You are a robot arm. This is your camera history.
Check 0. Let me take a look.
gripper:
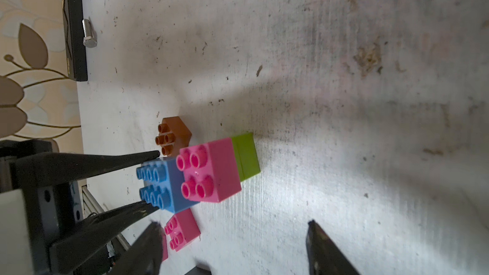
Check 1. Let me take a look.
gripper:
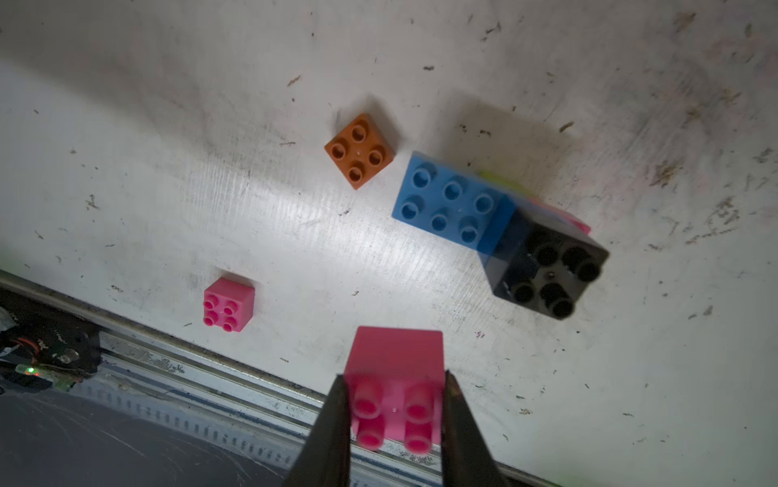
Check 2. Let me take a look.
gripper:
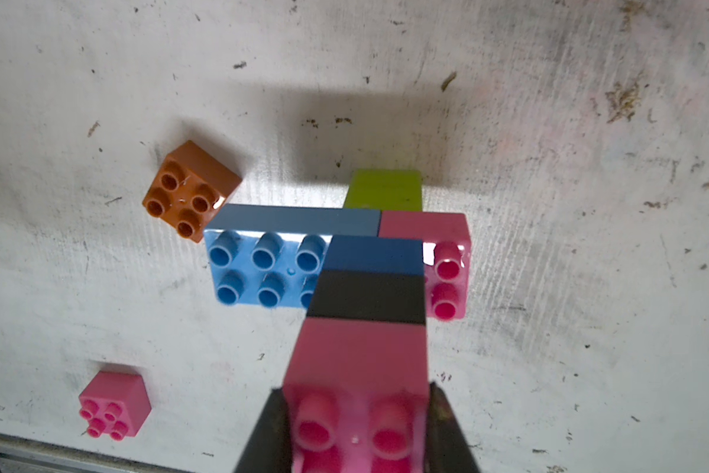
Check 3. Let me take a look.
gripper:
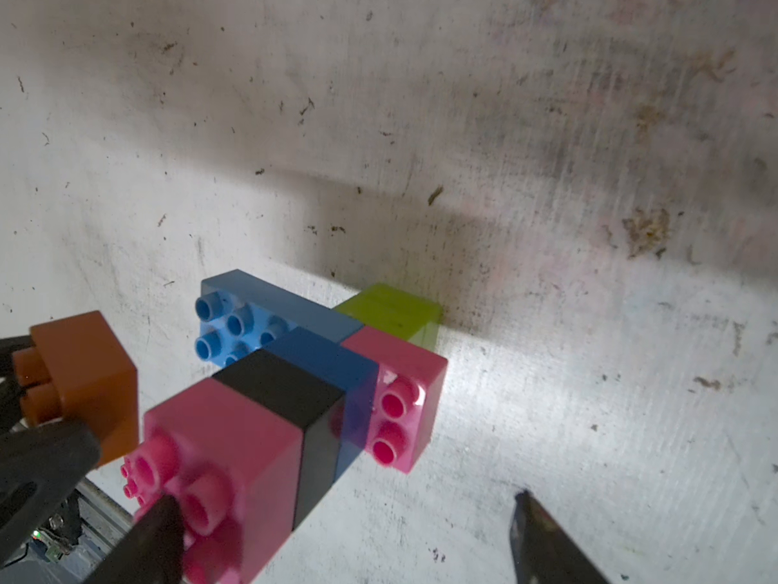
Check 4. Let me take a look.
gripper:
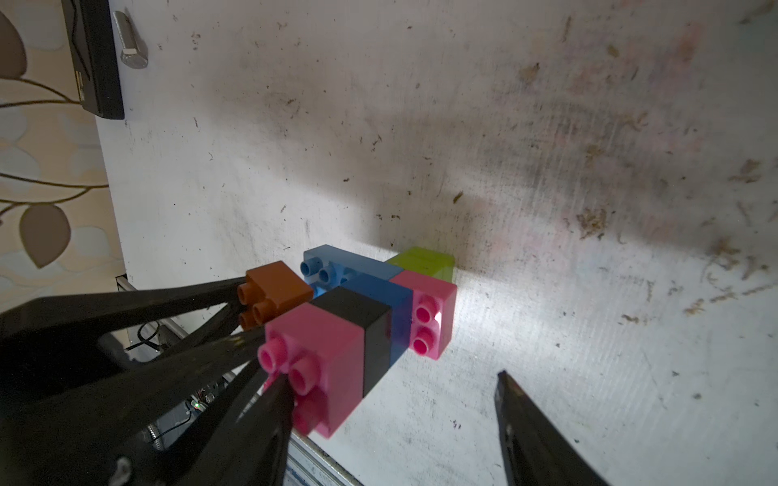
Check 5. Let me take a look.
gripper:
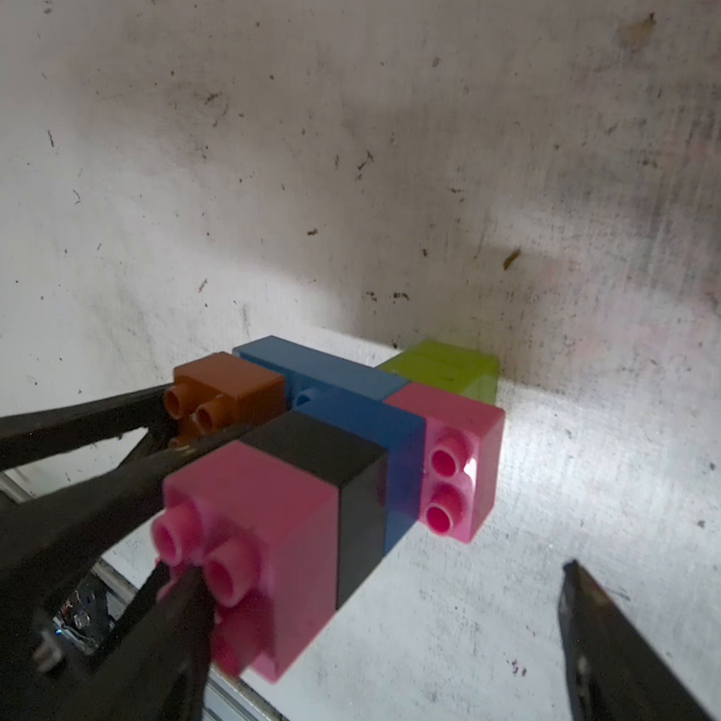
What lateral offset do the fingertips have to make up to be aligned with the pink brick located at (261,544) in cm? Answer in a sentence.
My estimate is 2.5 cm to the left.

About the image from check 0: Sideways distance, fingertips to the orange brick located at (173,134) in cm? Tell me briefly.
6.5 cm to the left.

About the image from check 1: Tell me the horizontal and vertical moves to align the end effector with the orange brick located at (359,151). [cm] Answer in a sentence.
Go 2.4 cm to the left and 5.7 cm up.

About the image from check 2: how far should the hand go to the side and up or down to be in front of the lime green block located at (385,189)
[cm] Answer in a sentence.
Go 1.1 cm to the right and 0.9 cm up.

